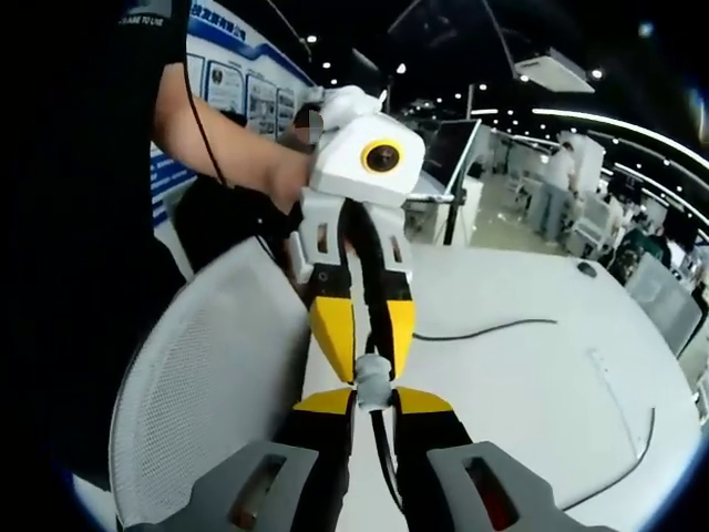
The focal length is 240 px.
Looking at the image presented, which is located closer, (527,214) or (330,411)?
(330,411)

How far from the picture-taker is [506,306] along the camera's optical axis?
0.446 metres

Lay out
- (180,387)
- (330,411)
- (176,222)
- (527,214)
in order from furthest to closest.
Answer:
(527,214) → (176,222) → (180,387) → (330,411)

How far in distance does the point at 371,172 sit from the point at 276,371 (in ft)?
0.991

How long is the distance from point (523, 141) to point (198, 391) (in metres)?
6.109

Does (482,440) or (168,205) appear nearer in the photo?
(482,440)

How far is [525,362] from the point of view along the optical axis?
1.048 ft

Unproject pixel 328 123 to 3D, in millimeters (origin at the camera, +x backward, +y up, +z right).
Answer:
(-138, 107, -26)

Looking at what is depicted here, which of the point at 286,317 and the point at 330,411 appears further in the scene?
the point at 286,317

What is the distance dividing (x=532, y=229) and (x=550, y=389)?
12.138 ft

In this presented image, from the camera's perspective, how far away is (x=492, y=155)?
14.387ft

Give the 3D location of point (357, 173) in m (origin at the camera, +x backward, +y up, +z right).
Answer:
(-0.145, 0.068, -0.005)

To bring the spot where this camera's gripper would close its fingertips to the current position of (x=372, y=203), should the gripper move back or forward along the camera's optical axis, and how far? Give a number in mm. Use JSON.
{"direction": "forward", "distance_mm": 51}

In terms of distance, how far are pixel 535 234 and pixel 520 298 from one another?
133.10 inches

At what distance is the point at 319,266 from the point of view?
0.134 metres

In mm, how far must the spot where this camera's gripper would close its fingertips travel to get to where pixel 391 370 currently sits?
13

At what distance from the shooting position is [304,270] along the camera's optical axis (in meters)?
0.133

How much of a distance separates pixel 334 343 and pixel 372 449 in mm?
202

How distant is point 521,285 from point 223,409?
668 mm

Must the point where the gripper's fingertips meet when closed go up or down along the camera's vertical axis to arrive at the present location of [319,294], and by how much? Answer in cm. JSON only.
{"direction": "up", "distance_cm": 5.2}

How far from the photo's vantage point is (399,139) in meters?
0.130

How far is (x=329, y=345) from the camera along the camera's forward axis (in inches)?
4.67

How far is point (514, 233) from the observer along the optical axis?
2.802 m

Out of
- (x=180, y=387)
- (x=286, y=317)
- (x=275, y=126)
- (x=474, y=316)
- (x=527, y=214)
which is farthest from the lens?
(x=527, y=214)

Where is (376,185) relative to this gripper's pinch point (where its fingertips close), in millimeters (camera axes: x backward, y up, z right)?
(-31, 125, 4)

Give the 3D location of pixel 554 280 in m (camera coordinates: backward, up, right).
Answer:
(-0.543, -0.015, 0.578)

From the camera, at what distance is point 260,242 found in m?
0.345
